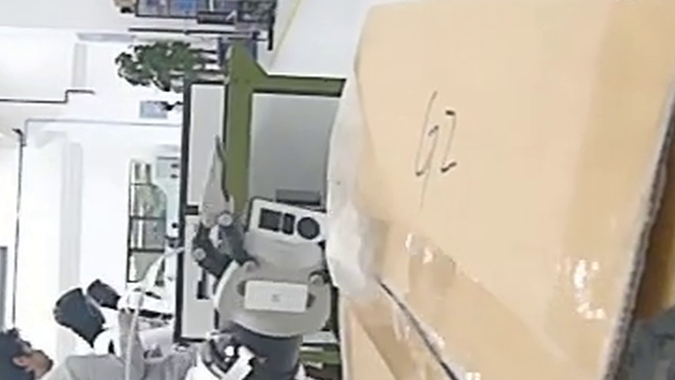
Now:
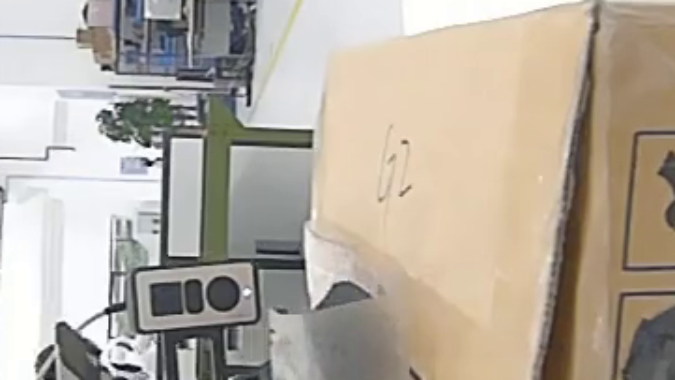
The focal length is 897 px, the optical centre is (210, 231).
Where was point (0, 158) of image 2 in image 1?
[20, 101]
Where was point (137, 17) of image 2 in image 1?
out of view
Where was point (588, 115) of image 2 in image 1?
out of view
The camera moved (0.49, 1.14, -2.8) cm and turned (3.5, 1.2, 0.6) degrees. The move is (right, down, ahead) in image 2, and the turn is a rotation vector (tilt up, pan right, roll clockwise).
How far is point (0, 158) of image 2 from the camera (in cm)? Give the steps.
In image 1: (20, 101)
Lens distortion: small
Corrected for the turn = (20, 101) rotated by (-3.5, -1.2, -0.6) degrees = (1, 158)
Parallax in x = 1 - 0 = 1 px, too small to triangulate
Estimated depth: about 725.4 cm
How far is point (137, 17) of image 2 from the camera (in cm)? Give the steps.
In image 1: out of view, so can't triangulate
Estimated depth: about 663.7 cm
